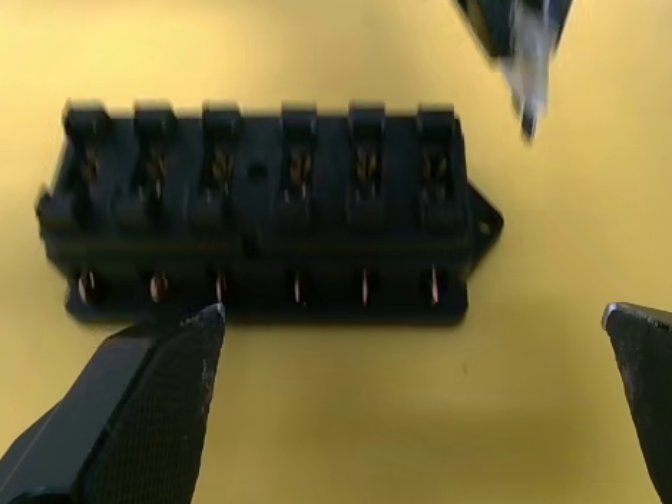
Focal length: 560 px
The black fuse box length? I need it in centimeters. Answer: 10.3
3.2 cm wide hole, the black fuse box pass or not
Yes or no? Answer: No.
Depth estimate for the black fuse box, please. I need it in centimeters. Answer: 11.3
